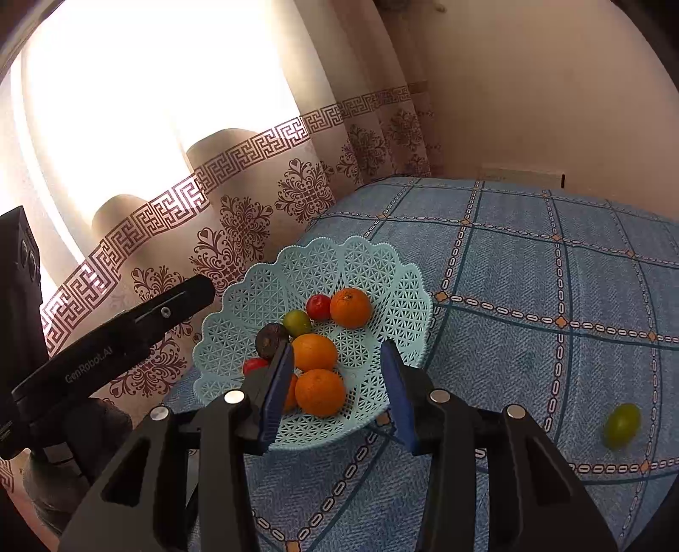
the light blue lattice basket at (352,255) vs the spot at pixel (229,82) closest ... the light blue lattice basket at (352,255)
the spot at pixel (517,186) vs the spot at pixel (415,251) closest ... the spot at pixel (415,251)
the spot at pixel (458,224) vs the spot at pixel (280,125) closest ... the spot at pixel (458,224)
lens-to-spot at pixel (201,88) distance ... 12 inches
the spot at pixel (482,229) camera distance ... 12 inches
Euclidean distance the light blue lattice basket at (352,255) to the spot at pixel (229,82) ... 15 inches
estimated 3D distance, the spot at pixel (415,251) to the spot at pixel (280,125) ... 12 inches
line length the spot at pixel (201,88) to the spot at pixel (482,229) ... 19 inches
